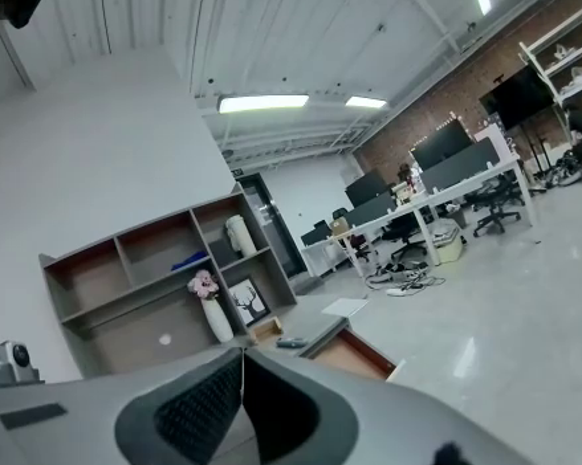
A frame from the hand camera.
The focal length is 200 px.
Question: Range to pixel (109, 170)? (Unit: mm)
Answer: About 686 millimeters

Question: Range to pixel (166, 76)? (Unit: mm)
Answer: About 1014 millimeters

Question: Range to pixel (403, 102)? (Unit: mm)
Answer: About 4025 millimeters

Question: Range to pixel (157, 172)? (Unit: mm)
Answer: About 810 millimeters

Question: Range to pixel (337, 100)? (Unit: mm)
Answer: About 3273 millimeters

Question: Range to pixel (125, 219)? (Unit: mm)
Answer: About 678 millimeters

